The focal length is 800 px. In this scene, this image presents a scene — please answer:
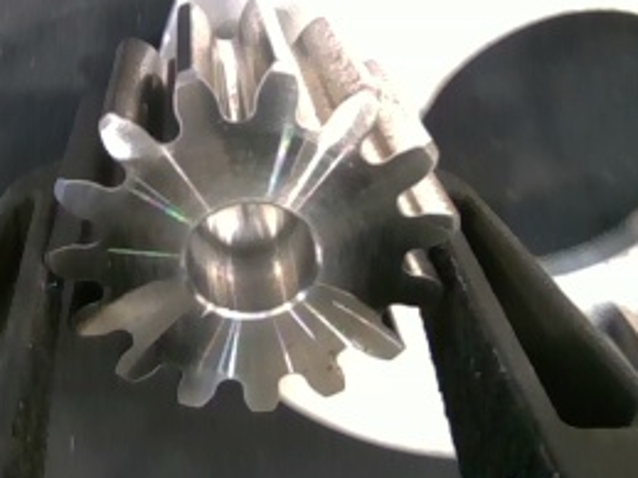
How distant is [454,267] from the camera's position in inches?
4.03

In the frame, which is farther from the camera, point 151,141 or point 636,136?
point 636,136

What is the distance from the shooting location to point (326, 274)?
0.337 ft

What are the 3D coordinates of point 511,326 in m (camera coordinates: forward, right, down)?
(0.102, 0.022, 0.010)

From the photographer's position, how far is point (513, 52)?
144 mm

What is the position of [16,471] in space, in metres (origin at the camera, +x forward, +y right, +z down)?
(0.074, -0.030, 0.023)

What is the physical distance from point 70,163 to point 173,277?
0.063 ft

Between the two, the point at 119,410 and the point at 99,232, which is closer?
the point at 99,232

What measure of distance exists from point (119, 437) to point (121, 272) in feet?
0.316

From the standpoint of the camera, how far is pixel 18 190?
114 mm

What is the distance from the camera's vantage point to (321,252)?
0.102 meters

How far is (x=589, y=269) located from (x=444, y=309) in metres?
0.063

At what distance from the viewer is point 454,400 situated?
4.08 inches

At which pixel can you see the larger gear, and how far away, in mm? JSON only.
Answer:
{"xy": [242, 250], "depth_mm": 104}

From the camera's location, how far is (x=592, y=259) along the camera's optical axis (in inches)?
6.34

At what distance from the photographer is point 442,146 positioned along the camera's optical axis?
15.2 cm

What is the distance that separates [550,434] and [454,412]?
23mm

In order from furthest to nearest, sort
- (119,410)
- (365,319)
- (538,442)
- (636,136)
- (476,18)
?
(119,410) > (636,136) > (476,18) > (365,319) > (538,442)
